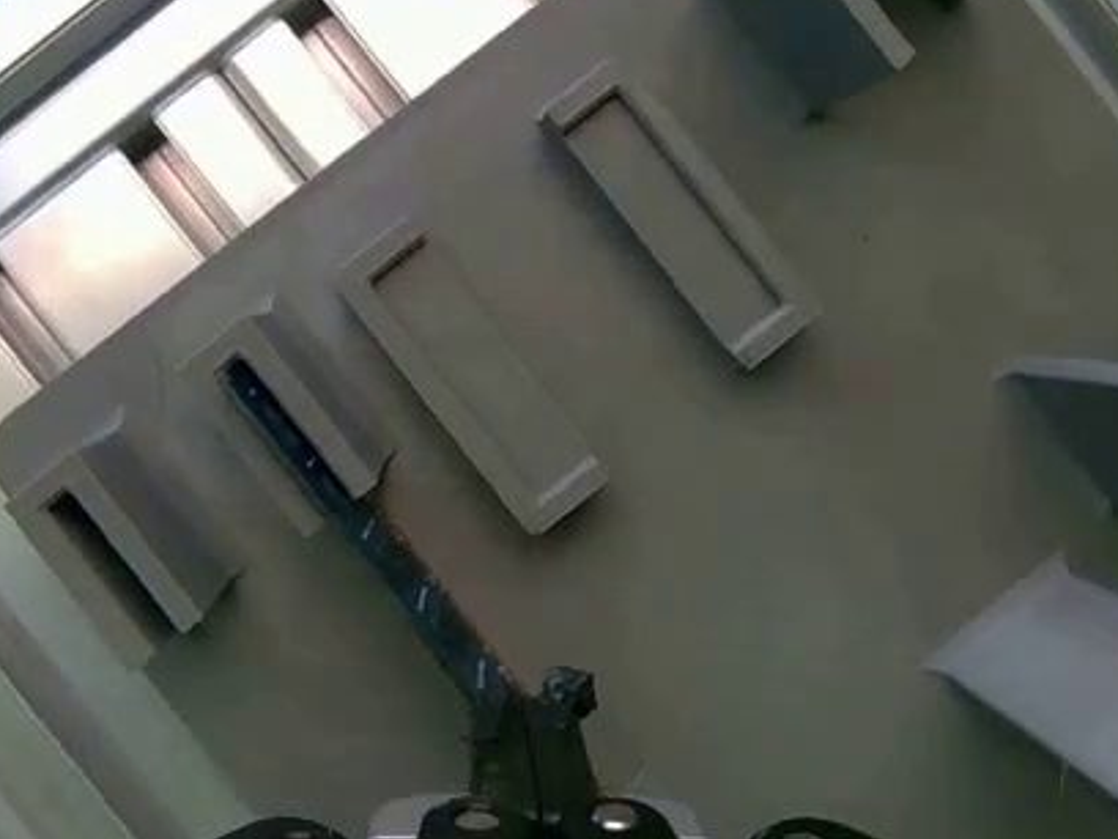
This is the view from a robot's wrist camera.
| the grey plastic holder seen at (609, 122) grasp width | 0.018 meters |
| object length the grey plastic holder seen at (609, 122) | 0.057 meters |
